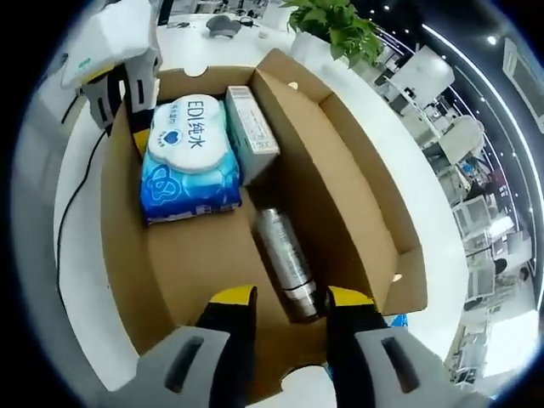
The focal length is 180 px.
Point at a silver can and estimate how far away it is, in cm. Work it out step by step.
Position in the image: (274, 229)
Opposite edges: (274, 269), (303, 257)
Size in the image = sqrt((303 - 274)**2 + (269 - 257)**2) = 31 px
Actual size ~ 3.0 cm
Depth = focal length * actual size / size in the image = 180 * 3.0 / 31 = 17.4 cm
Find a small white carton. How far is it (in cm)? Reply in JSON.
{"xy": [256, 146], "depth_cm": 15.1}
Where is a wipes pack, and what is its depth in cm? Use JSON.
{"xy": [189, 169], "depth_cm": 12.4}
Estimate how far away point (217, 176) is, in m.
0.138
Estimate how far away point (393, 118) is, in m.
0.655
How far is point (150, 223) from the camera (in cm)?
13.5
